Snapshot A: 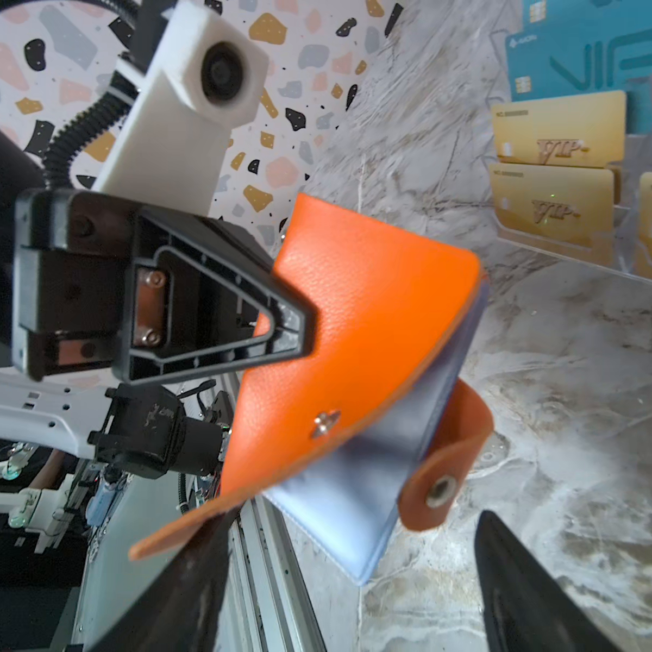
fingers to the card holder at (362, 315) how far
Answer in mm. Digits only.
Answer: 54
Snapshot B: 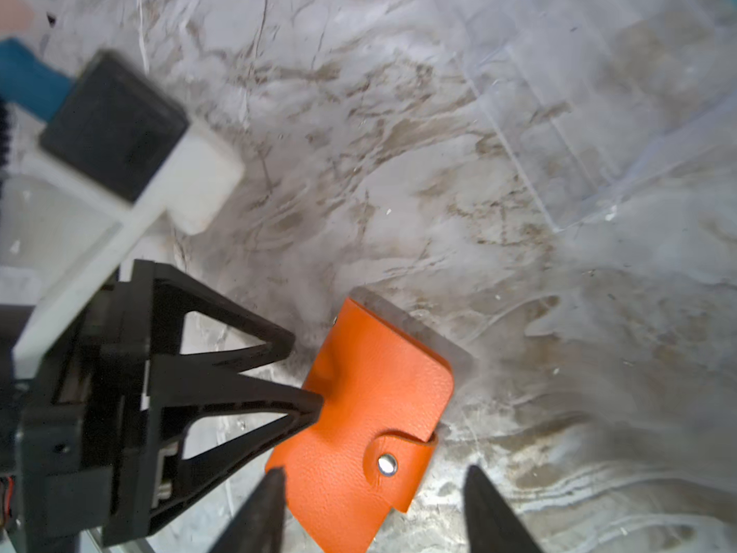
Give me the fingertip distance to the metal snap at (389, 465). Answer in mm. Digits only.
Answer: 78
